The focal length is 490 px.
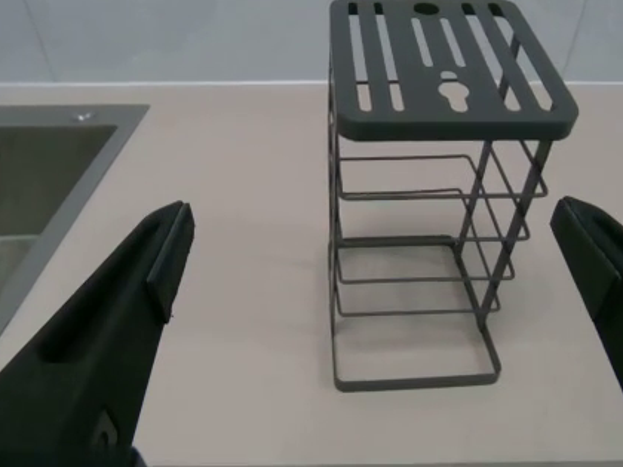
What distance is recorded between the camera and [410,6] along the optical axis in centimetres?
28.5

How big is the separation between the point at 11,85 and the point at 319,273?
0.580 metres

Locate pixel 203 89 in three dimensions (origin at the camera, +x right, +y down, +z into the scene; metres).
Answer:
(-0.148, -0.200, 0.695)

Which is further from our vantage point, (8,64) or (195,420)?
(8,64)

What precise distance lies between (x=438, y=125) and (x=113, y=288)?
5.88 inches

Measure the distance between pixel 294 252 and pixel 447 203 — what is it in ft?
0.529

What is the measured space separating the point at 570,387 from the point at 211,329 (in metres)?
0.253

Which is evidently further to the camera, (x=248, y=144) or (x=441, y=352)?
(x=248, y=144)

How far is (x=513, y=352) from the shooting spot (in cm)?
33.6

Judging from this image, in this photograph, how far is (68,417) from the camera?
70 mm

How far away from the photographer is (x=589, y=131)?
0.595m

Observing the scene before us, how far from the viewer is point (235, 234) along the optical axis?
0.450 meters

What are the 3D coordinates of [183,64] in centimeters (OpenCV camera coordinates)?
(-17.7, -23.5, 69.7)

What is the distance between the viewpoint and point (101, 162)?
0.547 meters

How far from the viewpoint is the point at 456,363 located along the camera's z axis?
33.3 centimetres

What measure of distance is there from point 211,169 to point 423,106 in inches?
14.27

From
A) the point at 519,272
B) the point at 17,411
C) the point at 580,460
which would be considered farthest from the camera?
the point at 519,272

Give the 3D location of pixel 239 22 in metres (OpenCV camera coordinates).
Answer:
(-0.095, -0.281, 0.664)

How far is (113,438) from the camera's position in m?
0.084

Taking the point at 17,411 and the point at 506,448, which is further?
the point at 506,448

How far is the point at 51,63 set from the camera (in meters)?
0.700

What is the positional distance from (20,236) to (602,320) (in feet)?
2.391

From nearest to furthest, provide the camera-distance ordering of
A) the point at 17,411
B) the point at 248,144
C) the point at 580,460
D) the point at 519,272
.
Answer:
the point at 17,411, the point at 580,460, the point at 519,272, the point at 248,144
